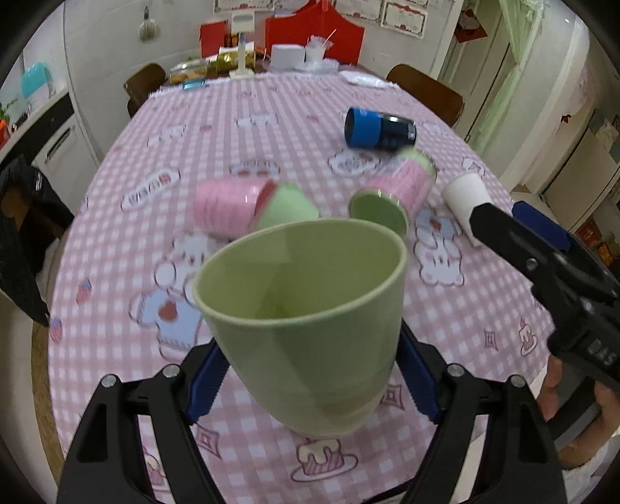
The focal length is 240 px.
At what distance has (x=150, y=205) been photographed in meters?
0.251

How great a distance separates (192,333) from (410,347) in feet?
0.578

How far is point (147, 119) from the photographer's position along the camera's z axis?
0.379 meters

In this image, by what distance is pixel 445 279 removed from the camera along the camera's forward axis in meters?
0.247

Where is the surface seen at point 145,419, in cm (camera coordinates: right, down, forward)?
(-14.4, 13.8, 13.3)

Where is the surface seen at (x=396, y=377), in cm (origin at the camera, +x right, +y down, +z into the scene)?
(7.5, 10.5, 18.6)

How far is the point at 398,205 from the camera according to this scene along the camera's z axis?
204 mm

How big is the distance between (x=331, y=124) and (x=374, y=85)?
1.265ft

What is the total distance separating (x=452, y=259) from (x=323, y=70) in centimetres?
71.2

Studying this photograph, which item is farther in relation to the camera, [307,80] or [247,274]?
[307,80]

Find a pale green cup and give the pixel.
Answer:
(306,310)

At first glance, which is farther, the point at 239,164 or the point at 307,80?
the point at 307,80

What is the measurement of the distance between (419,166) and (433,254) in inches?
4.24

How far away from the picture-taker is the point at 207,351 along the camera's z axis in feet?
0.282

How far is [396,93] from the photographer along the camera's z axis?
0.609m

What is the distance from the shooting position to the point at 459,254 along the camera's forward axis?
0.271 m

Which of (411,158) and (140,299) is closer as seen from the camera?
(140,299)

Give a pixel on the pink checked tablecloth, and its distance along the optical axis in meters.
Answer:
(116, 271), 0.199 meters

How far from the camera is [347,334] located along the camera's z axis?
2.59 inches
